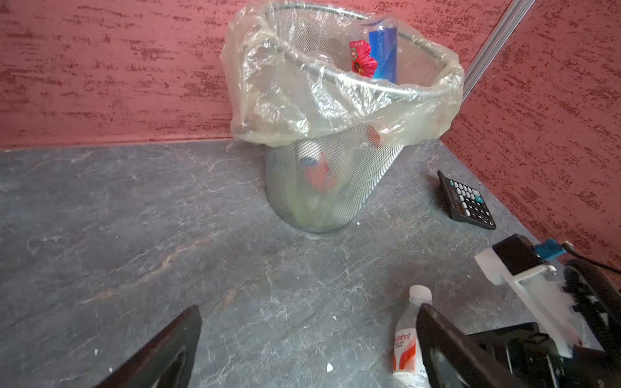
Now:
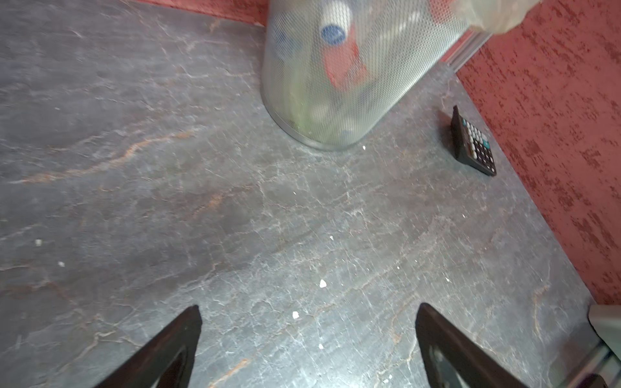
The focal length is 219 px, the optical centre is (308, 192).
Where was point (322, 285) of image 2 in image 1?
[329, 369]
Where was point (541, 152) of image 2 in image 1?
[539, 197]
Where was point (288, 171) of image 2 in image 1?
[291, 258]
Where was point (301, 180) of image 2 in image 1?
[303, 265]
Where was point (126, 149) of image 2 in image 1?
[163, 261]
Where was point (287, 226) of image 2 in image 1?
[292, 311]
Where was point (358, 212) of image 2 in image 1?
[358, 288]
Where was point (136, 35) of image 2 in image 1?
[173, 168]
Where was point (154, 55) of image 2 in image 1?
[184, 180]
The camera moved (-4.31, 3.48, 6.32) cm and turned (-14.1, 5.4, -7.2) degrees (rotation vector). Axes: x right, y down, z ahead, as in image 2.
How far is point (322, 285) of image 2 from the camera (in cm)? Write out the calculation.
Same point in image 1: (329, 369)
Lens distortion: small, but non-square pixels can throw off triangulation
Estimated depth: about 27.9 cm
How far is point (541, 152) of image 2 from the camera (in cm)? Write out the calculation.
Same point in image 1: (539, 197)
Lens distortion: small
Without the rotation = (539, 197) rotated by (14.1, -5.4, 7.2) degrees = (502, 170)
Disparity in x = 502 - 541 = -39 px
Pixels from centre = 502 - 308 = 194 px
Depth = (focal length * move right - pixels from centre * move ahead) / disparity = (219 * (-4.31) - 194 * 6.32) / (-39) = (-943.89 - 1226.08) / (-39) = -2169.97 / (-39) = 55.6 cm
